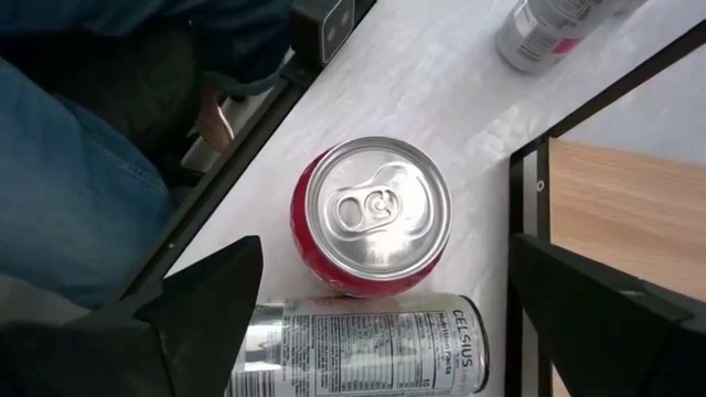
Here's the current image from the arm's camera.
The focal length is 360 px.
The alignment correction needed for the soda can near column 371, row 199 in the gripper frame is 4 mm to the left and 9 mm up.
